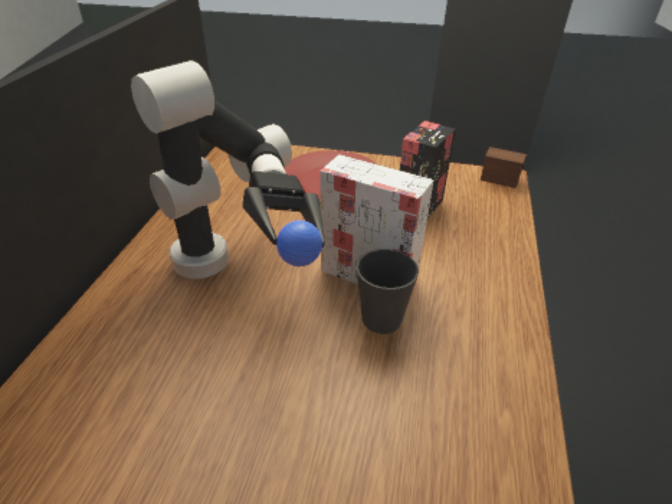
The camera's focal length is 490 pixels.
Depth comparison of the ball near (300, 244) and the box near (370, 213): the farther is the box.
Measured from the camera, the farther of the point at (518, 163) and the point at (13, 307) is the point at (518, 163).
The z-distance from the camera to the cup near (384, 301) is 701 millimeters.
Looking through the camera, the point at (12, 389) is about 663 millimeters away.
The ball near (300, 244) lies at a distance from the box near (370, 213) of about 200 millimeters.
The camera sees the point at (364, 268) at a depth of 749 millimeters.
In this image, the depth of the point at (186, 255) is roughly 845 millimeters.
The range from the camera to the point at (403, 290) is 690 millimeters.
